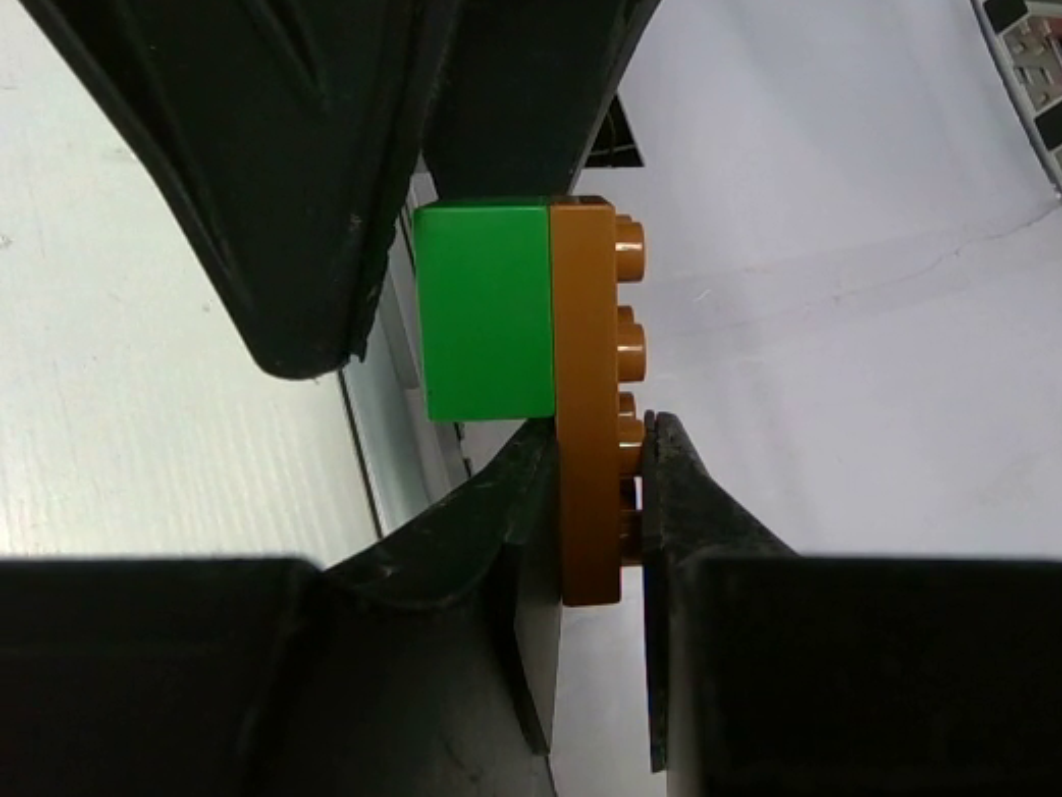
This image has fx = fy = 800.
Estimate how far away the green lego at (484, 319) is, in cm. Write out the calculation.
Real size ≈ 3.2 cm
Endpoints: (480, 203), (488, 419)
Apparent size = √((488 - 480)² + (419 - 203)²) = 216 px
Depth = focal length · real size / apparent size = 800 · 3.2 / 216 = 11.9 cm
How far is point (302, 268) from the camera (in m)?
0.100
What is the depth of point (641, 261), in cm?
12.4
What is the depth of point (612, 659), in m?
0.326
